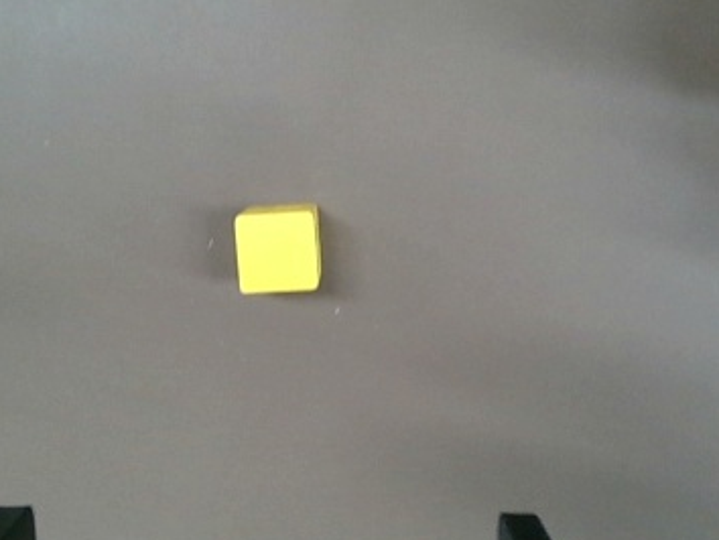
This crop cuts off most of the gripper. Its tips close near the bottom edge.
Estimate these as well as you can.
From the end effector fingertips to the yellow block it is 0.338m.
